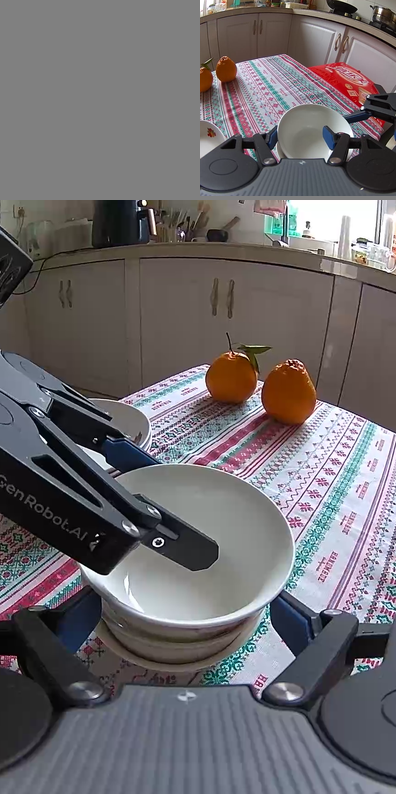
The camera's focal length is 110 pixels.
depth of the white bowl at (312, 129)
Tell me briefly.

About 180 mm from the camera.

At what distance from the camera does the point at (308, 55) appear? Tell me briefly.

1028 mm from the camera.

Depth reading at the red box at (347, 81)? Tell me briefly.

Close to 496 mm.

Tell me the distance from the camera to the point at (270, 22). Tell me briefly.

It's roughly 879 mm from the lens.

